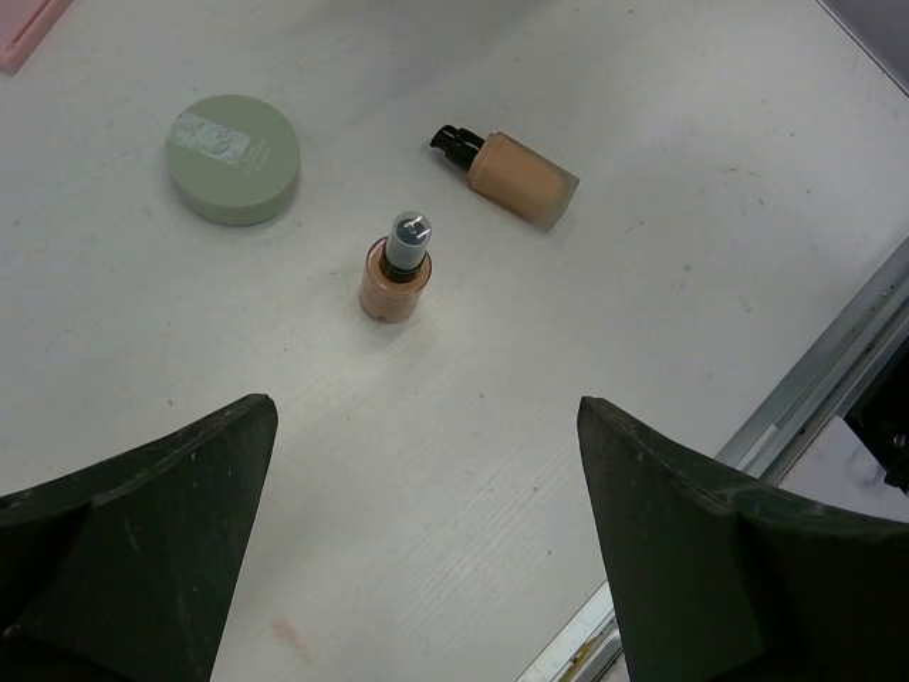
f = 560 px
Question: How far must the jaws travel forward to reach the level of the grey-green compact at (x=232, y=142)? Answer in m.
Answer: 0.220m

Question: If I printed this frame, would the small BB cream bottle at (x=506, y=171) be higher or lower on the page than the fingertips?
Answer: Higher

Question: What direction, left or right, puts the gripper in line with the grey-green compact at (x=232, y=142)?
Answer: Left

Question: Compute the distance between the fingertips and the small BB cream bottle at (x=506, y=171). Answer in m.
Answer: 0.257m

